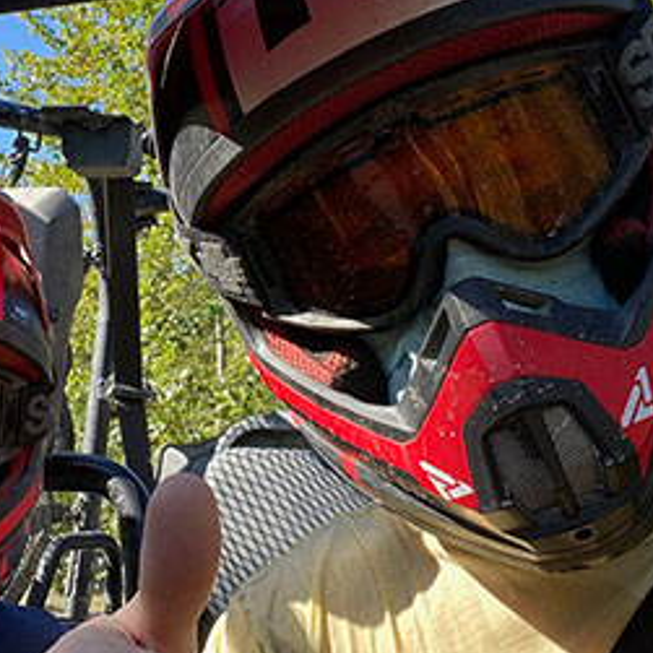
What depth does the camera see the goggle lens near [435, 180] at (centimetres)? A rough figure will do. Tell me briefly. 58 cm from the camera.
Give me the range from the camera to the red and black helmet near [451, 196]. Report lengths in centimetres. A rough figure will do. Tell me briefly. It's about 58 cm away.
